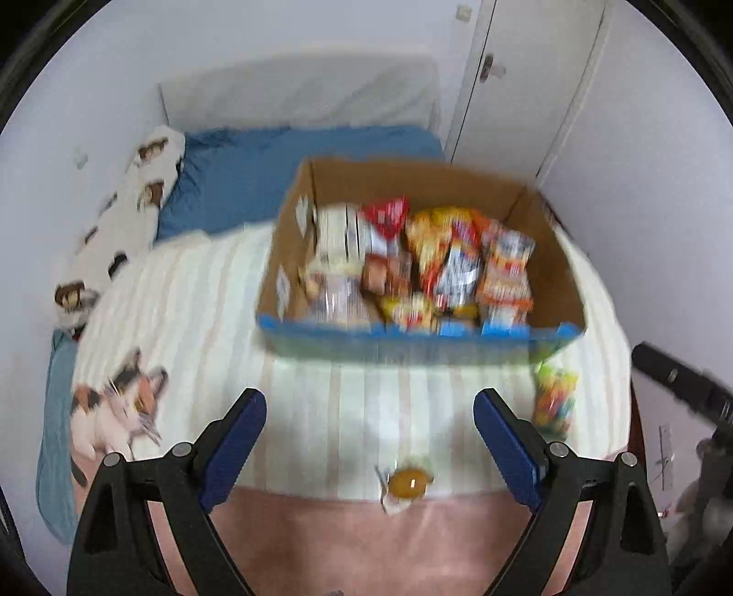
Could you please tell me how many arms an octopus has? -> An octopus has eight arms.
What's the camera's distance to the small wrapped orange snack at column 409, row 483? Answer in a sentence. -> The z-distance from the camera to the small wrapped orange snack at column 409, row 483 is 24.7 cm.
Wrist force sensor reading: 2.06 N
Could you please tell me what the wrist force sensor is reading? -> The wrist force sensor is reading 2.06 N.
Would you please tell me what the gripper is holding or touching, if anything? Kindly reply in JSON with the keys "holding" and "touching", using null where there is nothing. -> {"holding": null, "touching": null}
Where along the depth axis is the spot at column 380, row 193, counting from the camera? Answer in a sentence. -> The scene depth at the spot at column 380, row 193 is 38.0 cm.
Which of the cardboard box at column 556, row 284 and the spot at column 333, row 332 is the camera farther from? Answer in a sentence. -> Given the cardboard box at column 556, row 284 and the spot at column 333, row 332, the farther one from the lens is the cardboard box at column 556, row 284.
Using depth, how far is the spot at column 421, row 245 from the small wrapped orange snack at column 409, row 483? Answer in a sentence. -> distance from the spot at column 421, row 245 to the small wrapped orange snack at column 409, row 483 is roughly 28.5 cm
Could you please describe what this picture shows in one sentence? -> A robot gripper is open above a bed with a striped cover, on which there is an open cardboard box of packaged snacks, with a couple of small packets lying outside it.
